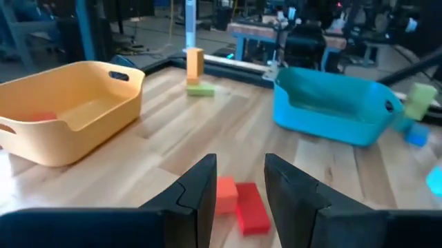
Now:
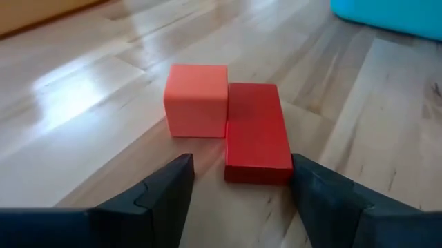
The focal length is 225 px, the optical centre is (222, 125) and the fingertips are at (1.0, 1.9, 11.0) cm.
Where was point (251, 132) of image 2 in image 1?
[247, 210]
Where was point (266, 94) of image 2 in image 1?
[251, 188]
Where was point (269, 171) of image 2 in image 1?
[259, 228]
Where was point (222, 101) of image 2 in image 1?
[235, 197]
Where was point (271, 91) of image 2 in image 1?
[253, 186]
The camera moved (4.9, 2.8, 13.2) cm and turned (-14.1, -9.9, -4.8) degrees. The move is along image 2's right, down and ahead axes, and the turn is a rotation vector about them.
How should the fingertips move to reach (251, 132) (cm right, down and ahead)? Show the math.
Match in image 1: (247, 210)
Lens distortion: small
Without the rotation = (247, 210) rotated by (14.1, 9.9, 4.8) degrees = (280, 156)
Shift in x = 280 - 251 = 29 px
Pixels from centre = 280 - 222 = 58 px
Depth = (focal length * move right - pixels from centre * move ahead) / shift = (225 * 4.9 - 58 * 13.2) / 29 = (1102.5 - 765.6) / 29 = 336.9 / 29 = 11.6 cm
Right of the camera = (x - centre x) * depth / focal length = (251 - 222) * 11.6 / 225 = 1.5 cm
Down from the camera = (y - centre y) * depth / focal length = (132 - 125) * 11.6 / 225 = 0.4 cm
From the fingertips = (right, down, depth) - fingertips = (1.5, 0.4, 11.6) - (1.0, 1.9, 11.0) = (0.5, -1.5, 0.6) cm
Between the fingers? maybe
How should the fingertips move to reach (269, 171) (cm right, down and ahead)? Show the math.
Match in image 1: (259, 228)
Lens distortion: small
Without the rotation = (259, 228) rotated by (14.1, 9.9, 4.8) degrees = (290, 173)
Shift in x = 290 - 269 = 21 px
Pixels from centre = 290 - 222 = 68 px
Depth = (focal length * move right - pixels from centre * move ahead) / shift = (225 * 4.9 - 68 * 13.2) / 21 = (1102.5 - 897.6) / 21 = 204.9 / 21 = 9.8 cm
Right of the camera = (x - centre x) * depth / focal length = (269 - 222) * 9.8 / 225 = 2.0 cm
Down from the camera = (y - centre y) * depth / focal length = (171 - 125) * 9.8 / 225 = 2.0 cm
From the fingertips = (right, down, depth) - fingertips = (2.0, 2.0, 9.8) - (1.0, 1.9, 11.0) = (1.0, 0.1, -1.2) cm
Between the fingers? yes
